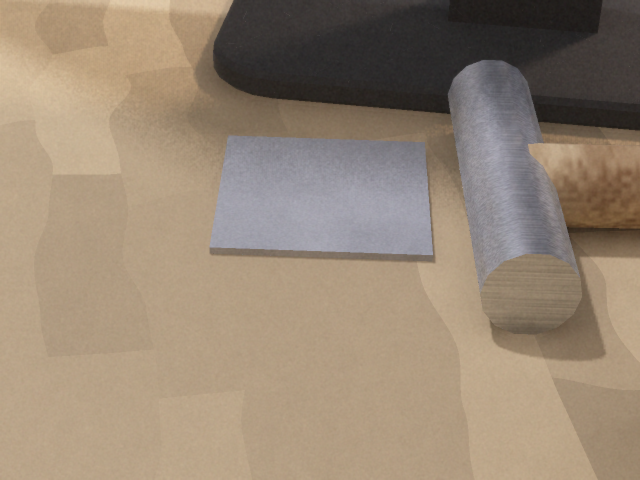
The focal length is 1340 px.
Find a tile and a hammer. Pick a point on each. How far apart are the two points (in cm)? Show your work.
Tile: at (323, 199), depth ≈ 41.1 cm
Hammer: at (531, 198), depth ≈ 36.9 cm
Offset across the image ≈ 5.7 cm
Depth offset = 41.1 - 36.9 = 4.2 cm
Straight-line distance = √(offset across the image² + depth offset²) = √(5.7² + 4.2²) = 7.1 cm
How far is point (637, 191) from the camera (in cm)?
38.8
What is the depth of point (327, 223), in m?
0.400
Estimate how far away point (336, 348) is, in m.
0.355
